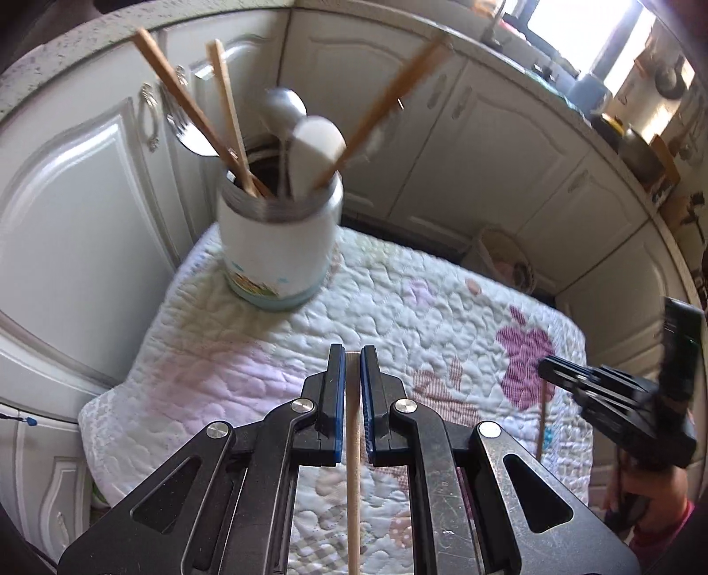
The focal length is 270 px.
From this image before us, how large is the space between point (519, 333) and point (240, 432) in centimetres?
34.9

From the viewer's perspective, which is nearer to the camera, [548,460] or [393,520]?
[393,520]

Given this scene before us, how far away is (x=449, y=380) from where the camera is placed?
255mm

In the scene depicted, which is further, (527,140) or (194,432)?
(527,140)

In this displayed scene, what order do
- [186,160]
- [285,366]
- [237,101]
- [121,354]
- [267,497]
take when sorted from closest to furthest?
[267,497] → [285,366] → [121,354] → [186,160] → [237,101]

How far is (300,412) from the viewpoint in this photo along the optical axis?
0.077 metres

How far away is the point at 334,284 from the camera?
0.277 metres

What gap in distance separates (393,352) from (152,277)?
17.17 inches

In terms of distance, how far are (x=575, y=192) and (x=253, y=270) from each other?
97.3 cm

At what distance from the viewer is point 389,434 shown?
7.3cm

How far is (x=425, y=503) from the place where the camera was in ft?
0.147

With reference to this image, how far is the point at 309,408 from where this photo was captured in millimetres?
78

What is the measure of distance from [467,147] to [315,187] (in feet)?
2.268

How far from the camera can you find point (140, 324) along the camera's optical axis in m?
0.387

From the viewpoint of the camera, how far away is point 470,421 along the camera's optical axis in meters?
0.235

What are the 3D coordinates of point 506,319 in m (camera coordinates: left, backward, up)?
(-0.201, -0.310, -0.038)

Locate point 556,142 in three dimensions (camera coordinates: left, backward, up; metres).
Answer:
(-0.588, -0.526, 0.421)

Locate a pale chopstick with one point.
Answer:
[353, 465]

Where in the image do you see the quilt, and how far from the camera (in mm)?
(398,310), 278 mm

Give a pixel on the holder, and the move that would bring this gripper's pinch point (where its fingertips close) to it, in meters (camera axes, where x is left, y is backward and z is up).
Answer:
(279, 248), offset (0.047, -0.048, 0.063)
